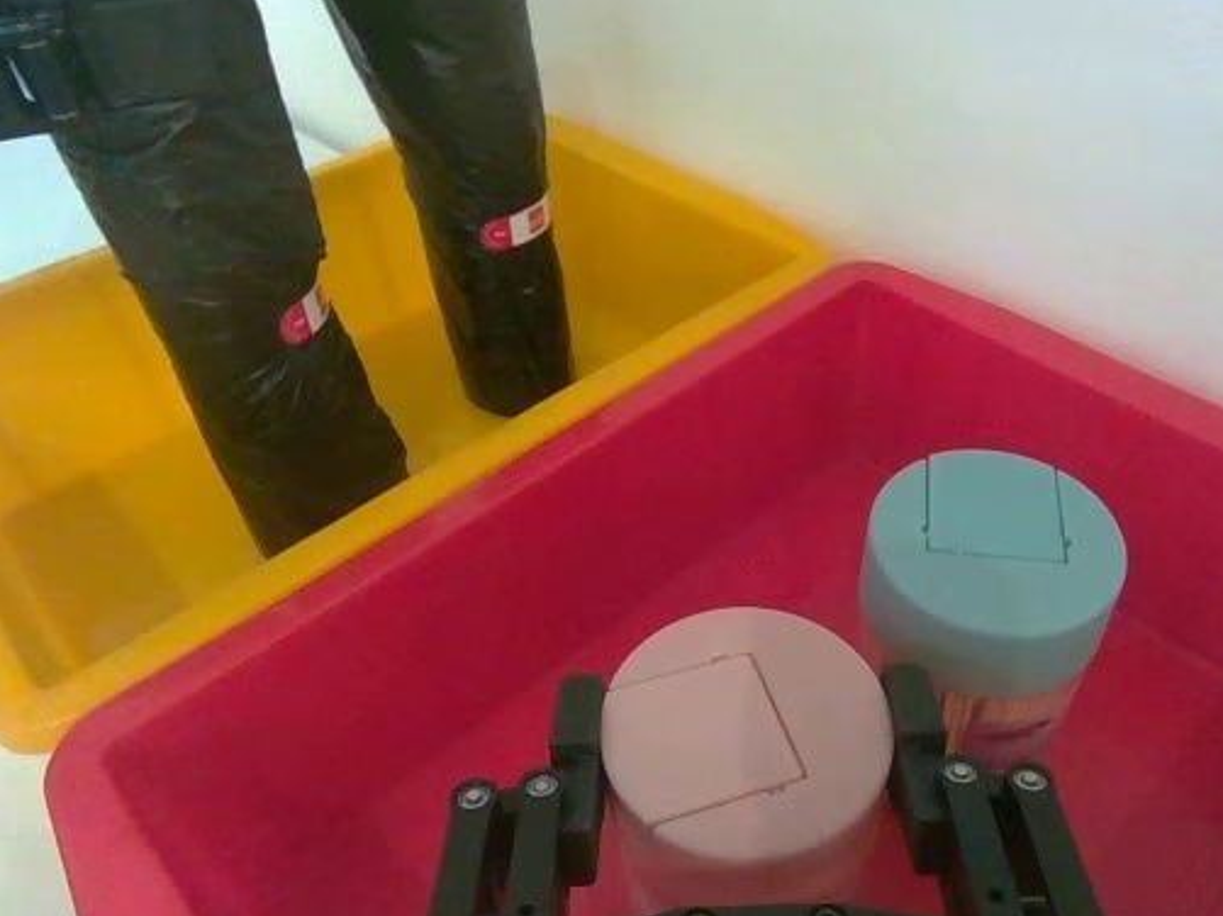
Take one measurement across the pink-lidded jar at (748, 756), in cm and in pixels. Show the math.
Real size ≈ 4.7 cm
Edges: (604, 765), (891, 748)
Apparent size = √((891 - 604)² + (765 - 748)²) = 288 px
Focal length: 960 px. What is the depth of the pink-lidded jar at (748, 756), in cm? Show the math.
Depth = focal length · real size / apparent size = 960 · 4.7 / 288 = 15.7 cm
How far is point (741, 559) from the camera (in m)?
0.284
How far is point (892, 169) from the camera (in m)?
0.277
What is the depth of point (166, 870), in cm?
15.8
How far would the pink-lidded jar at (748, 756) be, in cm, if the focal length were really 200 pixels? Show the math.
Depth = focal length · real size / apparent size = 200 · 4.7 / 288 = 3.3 cm
